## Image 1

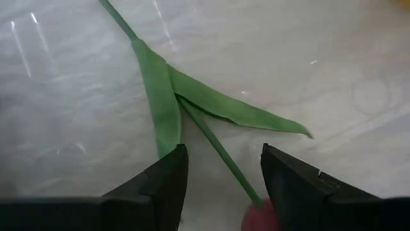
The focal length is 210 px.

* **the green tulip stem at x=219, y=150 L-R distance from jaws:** left 0.002 meters
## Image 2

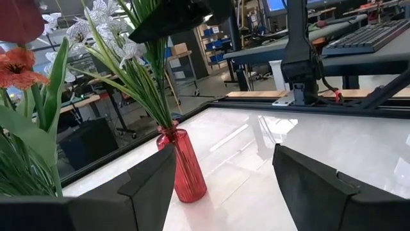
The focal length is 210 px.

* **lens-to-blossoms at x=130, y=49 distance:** 0.255 meters
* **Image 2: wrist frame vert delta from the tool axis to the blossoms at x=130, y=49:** up 0.047 meters
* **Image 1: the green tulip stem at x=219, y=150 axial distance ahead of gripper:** 0.016 meters
